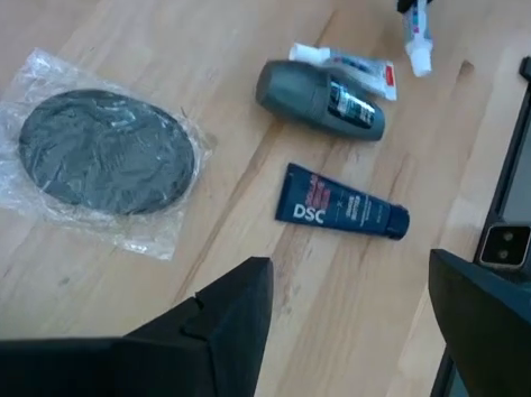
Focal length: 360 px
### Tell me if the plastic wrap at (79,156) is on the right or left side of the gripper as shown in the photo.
Left

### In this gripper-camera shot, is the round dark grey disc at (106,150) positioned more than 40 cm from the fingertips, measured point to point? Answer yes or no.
No

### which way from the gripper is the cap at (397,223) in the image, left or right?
Right

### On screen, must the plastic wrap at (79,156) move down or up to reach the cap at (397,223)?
Down

